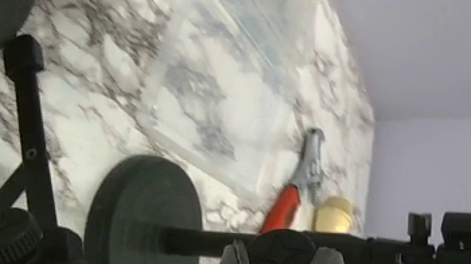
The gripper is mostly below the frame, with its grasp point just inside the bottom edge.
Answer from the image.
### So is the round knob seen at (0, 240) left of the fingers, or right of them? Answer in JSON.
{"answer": "left"}

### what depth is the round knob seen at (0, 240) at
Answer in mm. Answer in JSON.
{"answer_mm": 168}

